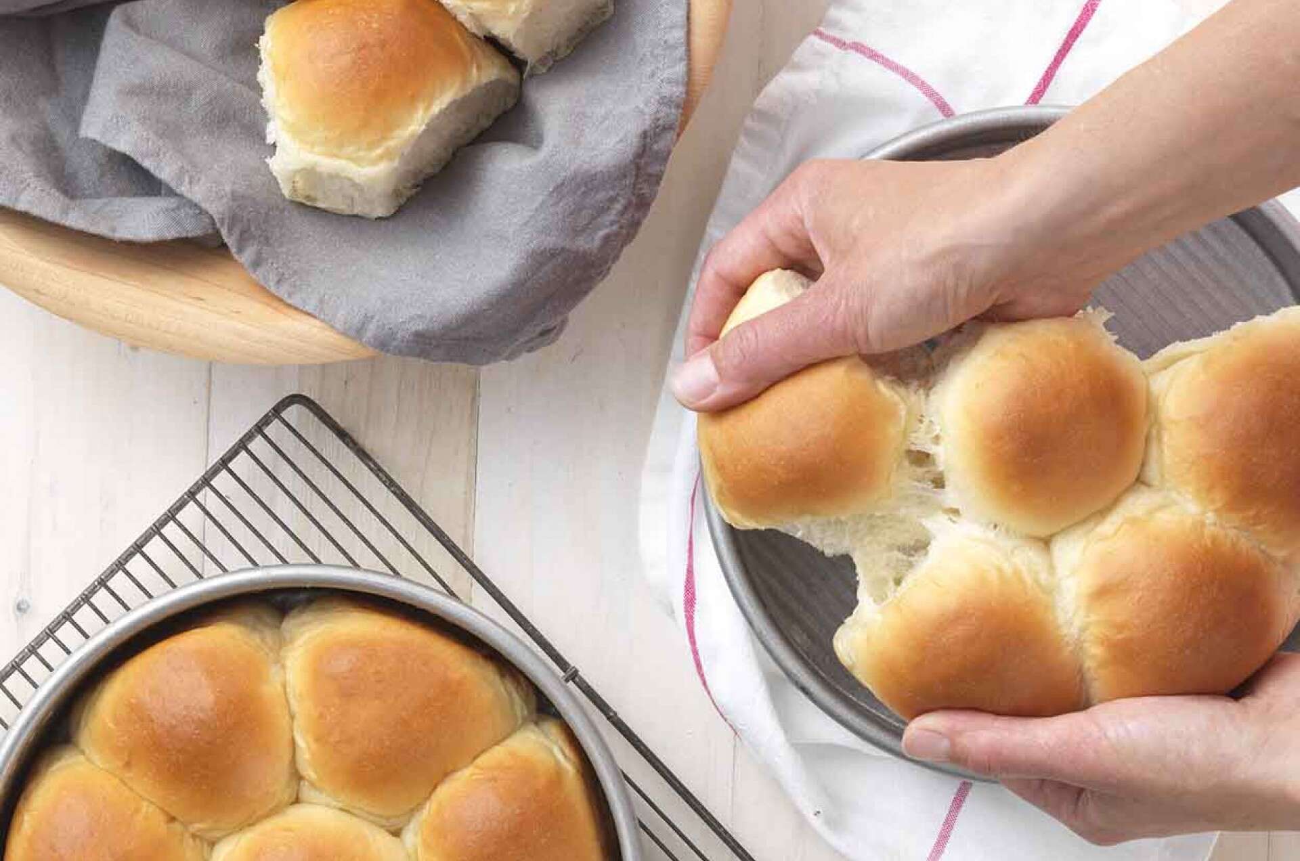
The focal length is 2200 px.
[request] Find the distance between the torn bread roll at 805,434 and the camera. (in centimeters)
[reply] ~73.5 cm
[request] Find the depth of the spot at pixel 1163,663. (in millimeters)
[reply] ~732 mm
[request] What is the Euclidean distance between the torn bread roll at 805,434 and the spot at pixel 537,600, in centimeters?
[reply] ~22.3 cm
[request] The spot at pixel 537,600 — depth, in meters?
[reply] ~0.922 m
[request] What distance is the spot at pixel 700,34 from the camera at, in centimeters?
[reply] ~81.7 cm
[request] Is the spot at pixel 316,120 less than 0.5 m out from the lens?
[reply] no
